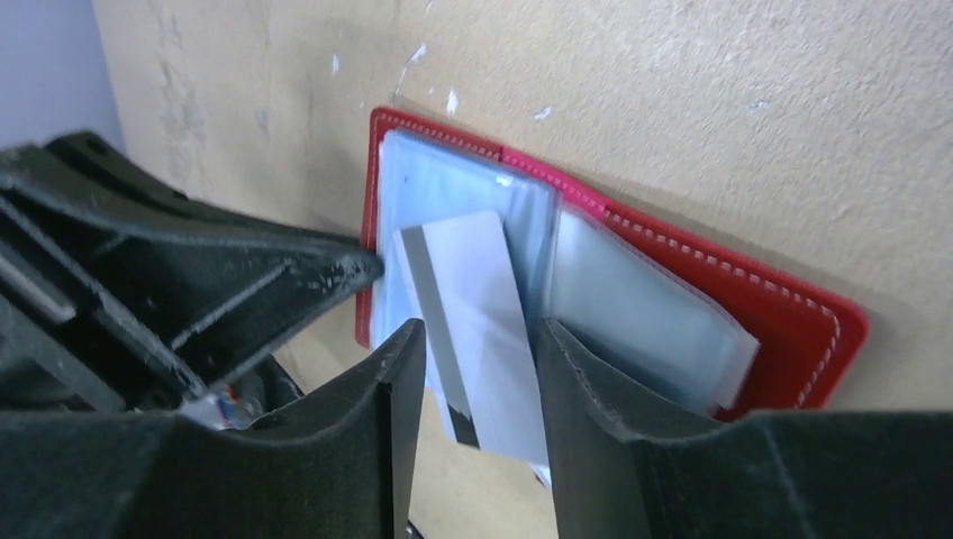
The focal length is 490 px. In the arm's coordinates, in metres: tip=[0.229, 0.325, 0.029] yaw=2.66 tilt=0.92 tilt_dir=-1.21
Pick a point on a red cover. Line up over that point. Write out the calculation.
Red cover: at (808, 326)
Spot straight below the gripper: (502, 318)
Error right in the image ≈ 0.080 m
Error up in the image ≈ 0.020 m
Image right, in the arm's axes = (cos(yaw), sin(yaw)) = (cos(2.66), sin(2.66)) = (-0.886, 0.463)
Image up, in the arm's axes = (-sin(yaw), cos(yaw)) = (-0.463, -0.886)
Move = error right × image right + error up × image up = 0.080 × (-0.886, 0.463) + 0.020 × (-0.463, -0.886) = (-0.080, 0.019) m
Goal = tip + move = (0.229, 0.325) + (-0.080, 0.019) = (0.149, 0.344) m
Distance to move = √((-0.080)² + 0.019²) = 0.082 m
Lined up before the move (within 0.02 m)? 0.082 ≥ 0.02, so no
